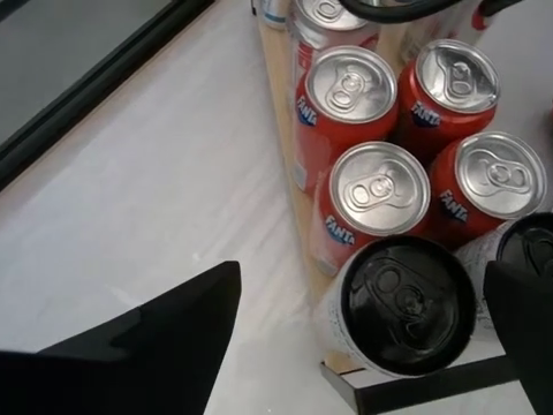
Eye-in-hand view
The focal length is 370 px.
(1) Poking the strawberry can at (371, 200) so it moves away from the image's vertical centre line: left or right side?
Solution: left
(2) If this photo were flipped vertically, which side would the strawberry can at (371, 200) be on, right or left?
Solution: right
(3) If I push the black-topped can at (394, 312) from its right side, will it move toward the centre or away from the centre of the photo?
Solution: toward the centre
